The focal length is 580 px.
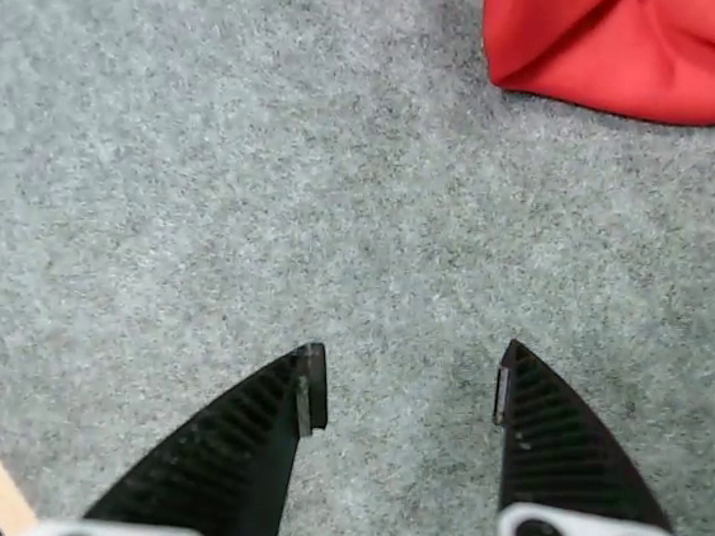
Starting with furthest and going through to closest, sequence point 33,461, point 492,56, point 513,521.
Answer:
1. point 33,461
2. point 492,56
3. point 513,521

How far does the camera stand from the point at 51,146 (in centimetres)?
19.1

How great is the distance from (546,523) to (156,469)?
5.8 cm

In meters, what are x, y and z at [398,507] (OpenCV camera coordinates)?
(0.013, 0.076, 0.187)

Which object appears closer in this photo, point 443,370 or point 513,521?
point 513,521

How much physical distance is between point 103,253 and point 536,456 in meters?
0.153

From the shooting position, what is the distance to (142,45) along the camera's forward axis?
189mm

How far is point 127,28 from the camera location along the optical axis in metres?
0.189

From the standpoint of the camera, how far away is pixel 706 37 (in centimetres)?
16.8

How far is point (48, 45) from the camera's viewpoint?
191mm

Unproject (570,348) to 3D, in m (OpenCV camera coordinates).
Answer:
(0.066, 0.025, 0.182)

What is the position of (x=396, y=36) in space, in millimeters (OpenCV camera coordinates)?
(13, -74, 184)

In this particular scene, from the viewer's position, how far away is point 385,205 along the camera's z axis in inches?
7.29

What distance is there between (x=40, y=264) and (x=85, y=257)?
0.016 meters

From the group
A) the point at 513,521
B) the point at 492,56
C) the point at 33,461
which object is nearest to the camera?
the point at 513,521

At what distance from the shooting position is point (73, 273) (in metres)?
0.192

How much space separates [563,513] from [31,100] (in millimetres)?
198

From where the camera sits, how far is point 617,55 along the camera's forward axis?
172 mm

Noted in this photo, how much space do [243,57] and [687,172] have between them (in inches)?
5.65

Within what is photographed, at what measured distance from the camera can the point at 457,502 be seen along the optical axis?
0.608 feet

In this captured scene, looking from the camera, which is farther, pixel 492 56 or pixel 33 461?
pixel 33 461

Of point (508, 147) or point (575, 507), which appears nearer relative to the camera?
point (575, 507)

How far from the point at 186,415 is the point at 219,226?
0.207ft
